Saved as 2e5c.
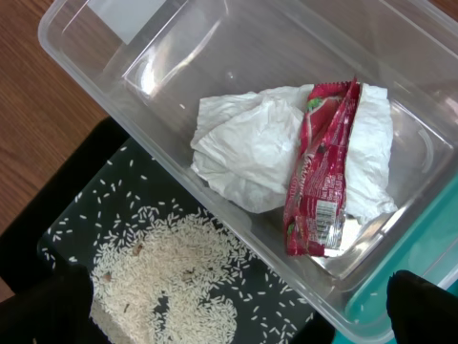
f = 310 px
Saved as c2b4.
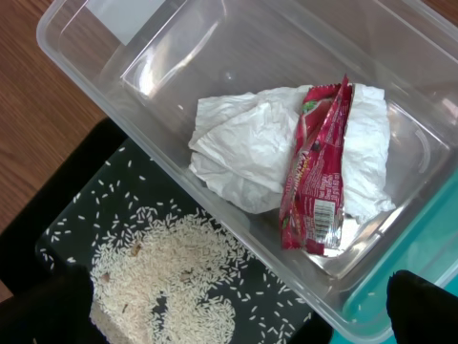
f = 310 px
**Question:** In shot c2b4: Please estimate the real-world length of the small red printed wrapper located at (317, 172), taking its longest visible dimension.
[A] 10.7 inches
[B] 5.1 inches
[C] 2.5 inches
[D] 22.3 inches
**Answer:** B

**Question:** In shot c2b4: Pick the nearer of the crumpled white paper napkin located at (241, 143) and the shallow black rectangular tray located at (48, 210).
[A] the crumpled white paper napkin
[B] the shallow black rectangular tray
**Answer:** A

